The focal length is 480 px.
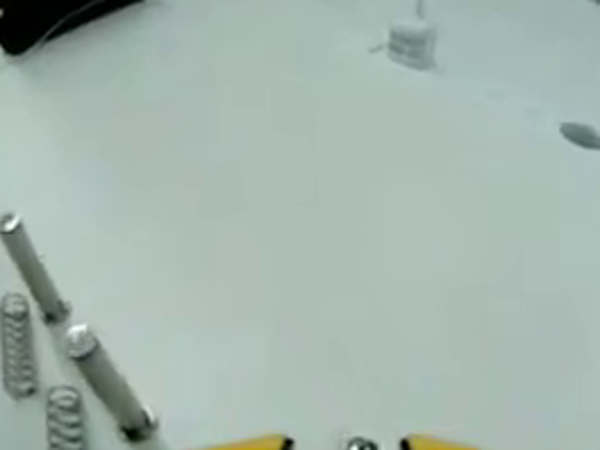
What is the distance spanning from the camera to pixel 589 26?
0.561 meters

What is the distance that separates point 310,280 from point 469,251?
3.27 inches

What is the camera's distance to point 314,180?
281mm

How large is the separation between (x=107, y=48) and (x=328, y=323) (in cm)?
43.0

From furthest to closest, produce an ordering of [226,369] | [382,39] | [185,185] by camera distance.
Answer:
[382,39] → [185,185] → [226,369]

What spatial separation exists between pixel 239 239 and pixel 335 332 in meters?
0.075

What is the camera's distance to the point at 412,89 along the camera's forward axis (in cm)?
37.1

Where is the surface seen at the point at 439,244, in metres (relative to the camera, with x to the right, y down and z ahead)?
(0.071, 0.010, 0.237)

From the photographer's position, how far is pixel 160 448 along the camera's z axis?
6.32 inches

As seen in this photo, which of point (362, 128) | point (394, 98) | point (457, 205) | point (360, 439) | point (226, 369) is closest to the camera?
point (360, 439)

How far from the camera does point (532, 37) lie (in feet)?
1.625

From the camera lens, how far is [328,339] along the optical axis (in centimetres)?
19.7

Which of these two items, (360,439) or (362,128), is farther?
(362,128)

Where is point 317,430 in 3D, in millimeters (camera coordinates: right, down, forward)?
(5, 76, 166)

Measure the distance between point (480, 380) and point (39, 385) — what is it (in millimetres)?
187

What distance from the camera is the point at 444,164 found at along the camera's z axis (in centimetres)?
29.0

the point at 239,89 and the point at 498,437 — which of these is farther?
the point at 239,89

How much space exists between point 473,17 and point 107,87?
1.459 feet

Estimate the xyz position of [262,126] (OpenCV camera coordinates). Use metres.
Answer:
(-0.027, -0.069, 0.329)

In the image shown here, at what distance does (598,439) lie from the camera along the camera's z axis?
0.488ft

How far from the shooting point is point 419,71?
1.311 ft

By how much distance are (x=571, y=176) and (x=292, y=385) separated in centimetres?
22.8
